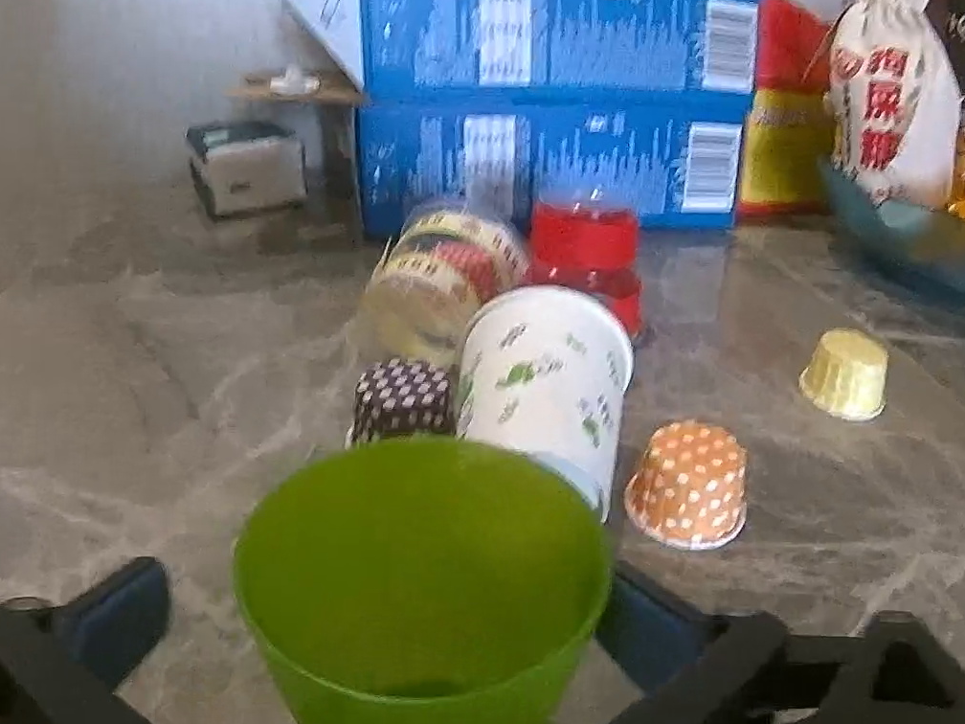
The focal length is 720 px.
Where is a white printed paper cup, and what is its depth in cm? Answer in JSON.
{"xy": [549, 387], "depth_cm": 23.4}
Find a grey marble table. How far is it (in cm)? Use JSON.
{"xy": [103, 411], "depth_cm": 34.5}
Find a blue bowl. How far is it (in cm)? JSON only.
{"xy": [947, 251], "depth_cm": 36.6}
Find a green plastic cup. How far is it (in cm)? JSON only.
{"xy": [422, 594], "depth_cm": 16.2}
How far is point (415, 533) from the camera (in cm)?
15.9
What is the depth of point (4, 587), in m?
0.242
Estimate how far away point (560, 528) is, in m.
0.140
